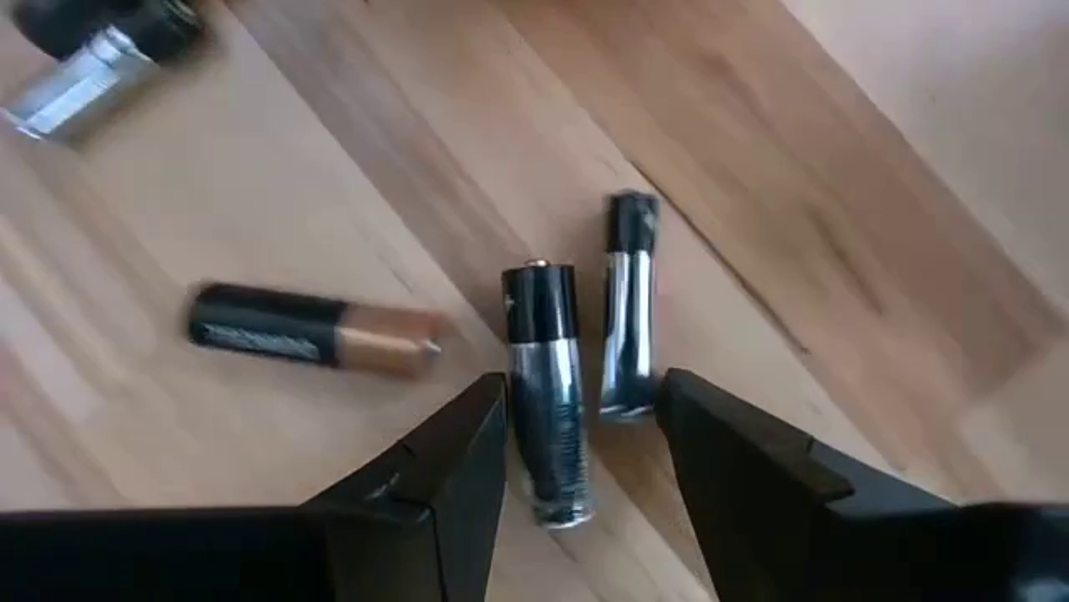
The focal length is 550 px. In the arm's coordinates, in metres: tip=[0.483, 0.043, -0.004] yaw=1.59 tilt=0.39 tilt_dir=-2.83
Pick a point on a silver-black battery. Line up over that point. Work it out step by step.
Silver-black battery: at (548, 393)
Going straight down, the gripper lands at: (595, 395)
Offset right in the image ≈ -0.008 m
Offset up in the image ≈ 0.002 m
Image right, in the arm's axes = (cos(yaw), sin(yaw)) = (cos(1.59), sin(1.59)) = (-0.019, 1.000)
Image up, in the arm's axes = (-sin(yaw), cos(yaw)) = (-1.000, -0.019)
Move = offset right × image right + offset up × image up = -0.008 × (-0.019, 1.000) + 0.002 × (-1.000, -0.019) = (-0.002, -0.008) m
Goal = tip + move = (0.483, 0.043) + (-0.002, -0.008) = (0.481, 0.035) m
Length of the move = √((-0.002)² + (-0.008)²) = 0.008 m
Already lined up (within 0.02 m)? 0.008 < 0.02, so yes
